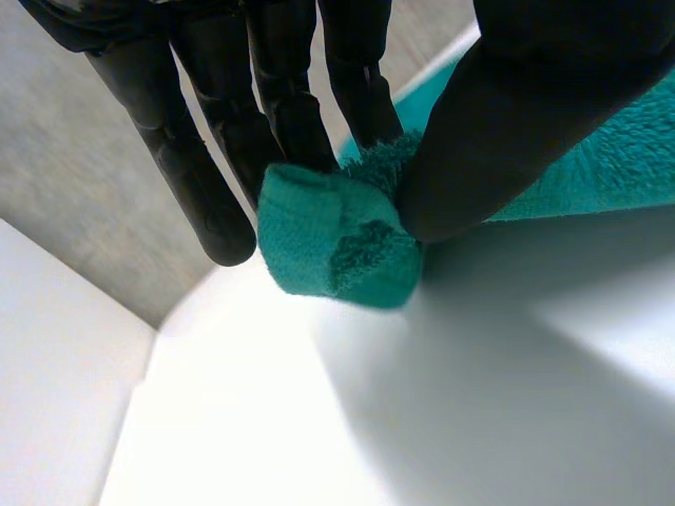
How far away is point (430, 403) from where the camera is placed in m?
0.182

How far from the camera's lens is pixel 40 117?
20.11 inches

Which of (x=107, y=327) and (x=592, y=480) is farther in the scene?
(x=107, y=327)

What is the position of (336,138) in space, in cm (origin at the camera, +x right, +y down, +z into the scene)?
(-0.2, -17.5, 61.5)

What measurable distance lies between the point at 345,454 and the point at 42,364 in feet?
1.190

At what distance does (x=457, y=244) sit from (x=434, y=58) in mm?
472

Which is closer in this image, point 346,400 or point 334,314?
point 346,400

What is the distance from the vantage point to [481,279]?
0.212 m

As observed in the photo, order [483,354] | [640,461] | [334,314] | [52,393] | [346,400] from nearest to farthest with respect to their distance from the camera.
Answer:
[640,461], [483,354], [346,400], [334,314], [52,393]

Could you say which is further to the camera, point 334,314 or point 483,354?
point 334,314

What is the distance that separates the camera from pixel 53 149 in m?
0.525

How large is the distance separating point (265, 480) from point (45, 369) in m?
0.311

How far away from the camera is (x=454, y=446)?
0.161m

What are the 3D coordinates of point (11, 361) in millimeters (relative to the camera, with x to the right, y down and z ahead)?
(-304, 97, 381)

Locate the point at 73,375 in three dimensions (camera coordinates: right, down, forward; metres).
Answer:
(-0.273, 0.123, 0.422)

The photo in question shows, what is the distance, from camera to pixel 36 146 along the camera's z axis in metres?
0.519

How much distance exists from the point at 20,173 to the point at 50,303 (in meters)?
0.180

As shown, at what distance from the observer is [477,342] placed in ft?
0.615

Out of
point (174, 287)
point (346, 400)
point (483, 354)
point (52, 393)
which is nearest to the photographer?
point (483, 354)

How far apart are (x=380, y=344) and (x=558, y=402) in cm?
10.1

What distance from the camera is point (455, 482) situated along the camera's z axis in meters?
0.151

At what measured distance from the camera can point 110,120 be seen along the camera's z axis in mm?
532

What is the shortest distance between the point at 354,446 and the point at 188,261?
19.30 inches
